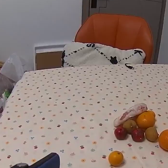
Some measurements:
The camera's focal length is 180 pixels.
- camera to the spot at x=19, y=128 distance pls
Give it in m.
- Roughly 0.367 m
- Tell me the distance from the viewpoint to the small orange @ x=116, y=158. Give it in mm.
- Roughly 266 mm
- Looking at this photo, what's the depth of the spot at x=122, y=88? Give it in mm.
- Roughly 511 mm
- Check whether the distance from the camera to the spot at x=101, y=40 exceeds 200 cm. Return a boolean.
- False
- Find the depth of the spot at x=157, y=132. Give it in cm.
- Roughly 31.4 cm
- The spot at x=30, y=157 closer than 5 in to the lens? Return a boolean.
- False
